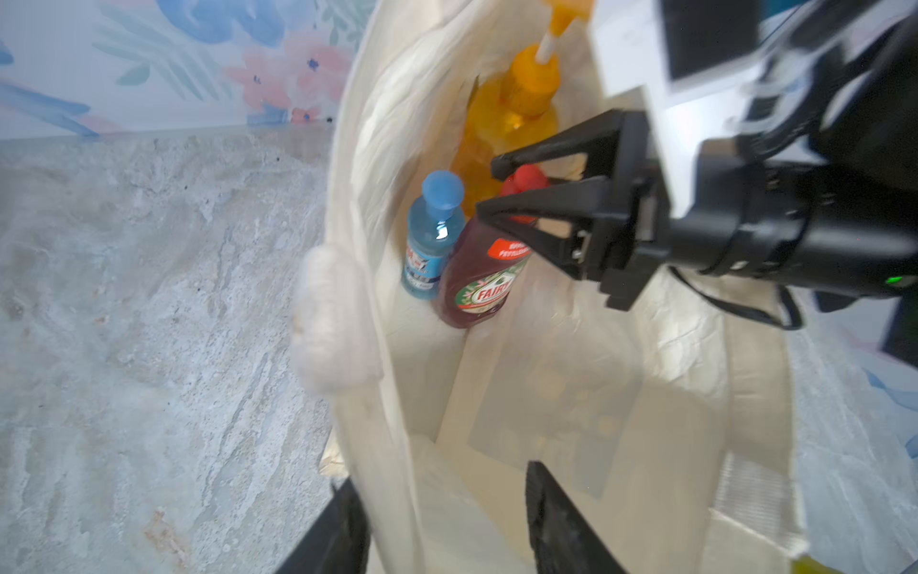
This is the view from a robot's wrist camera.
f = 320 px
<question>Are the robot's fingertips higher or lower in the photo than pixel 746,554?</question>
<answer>Higher</answer>
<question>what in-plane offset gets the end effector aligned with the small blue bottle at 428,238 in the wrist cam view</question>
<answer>Left: 2.0 cm, up: 0.6 cm</answer>
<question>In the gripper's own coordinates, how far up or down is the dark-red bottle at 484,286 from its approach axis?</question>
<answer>Down: 2.9 cm</answer>
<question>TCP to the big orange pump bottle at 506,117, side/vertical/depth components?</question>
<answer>Right: 3.9 cm, up: 8.9 cm, forward: 19.8 cm</answer>
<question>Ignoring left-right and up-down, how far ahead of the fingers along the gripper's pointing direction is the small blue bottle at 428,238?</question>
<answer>~19.3 cm</answer>
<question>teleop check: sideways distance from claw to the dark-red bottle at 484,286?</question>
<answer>Right: 2.6 cm</answer>
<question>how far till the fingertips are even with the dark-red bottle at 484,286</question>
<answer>~18.0 cm</answer>
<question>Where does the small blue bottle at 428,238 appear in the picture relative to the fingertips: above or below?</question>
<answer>Above</answer>
